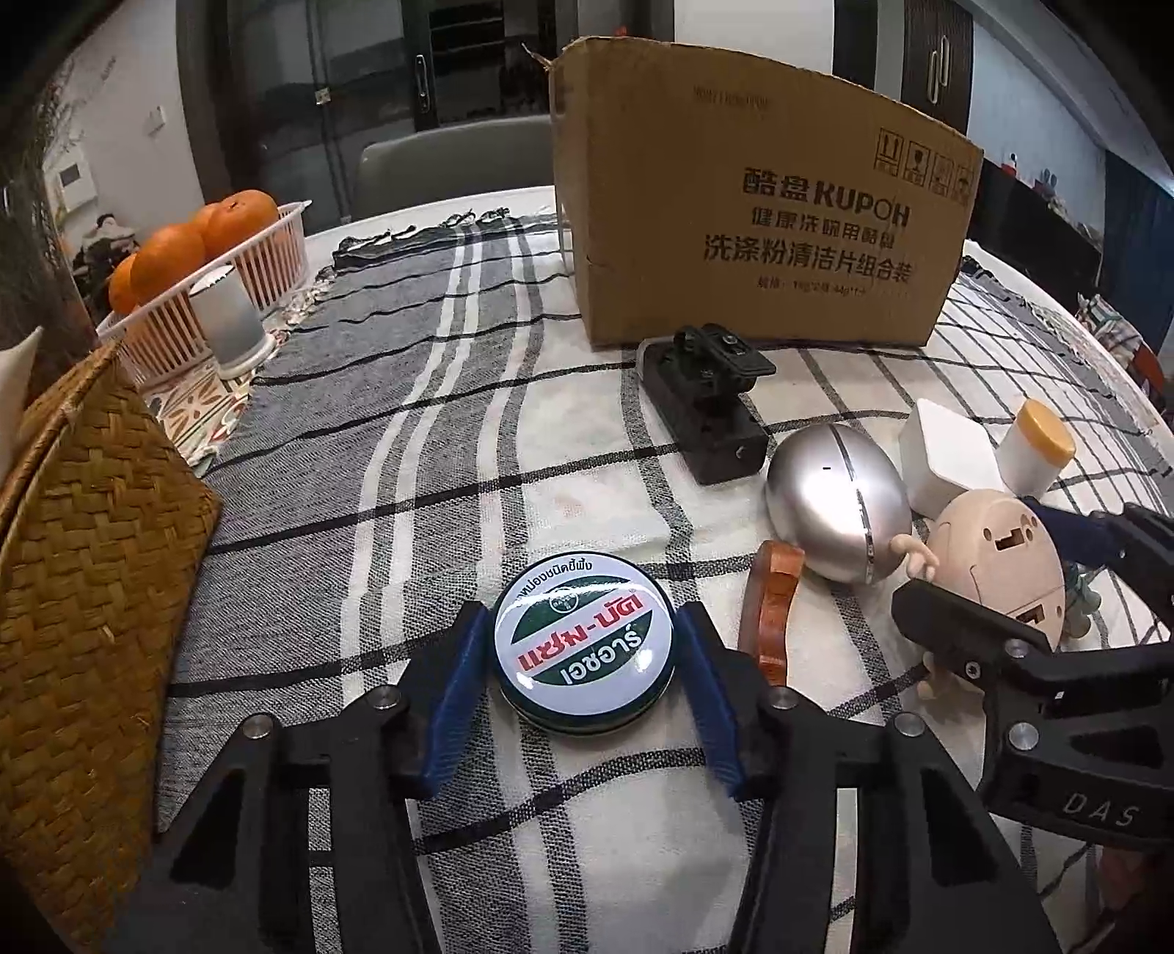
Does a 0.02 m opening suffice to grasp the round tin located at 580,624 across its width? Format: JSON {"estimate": false}
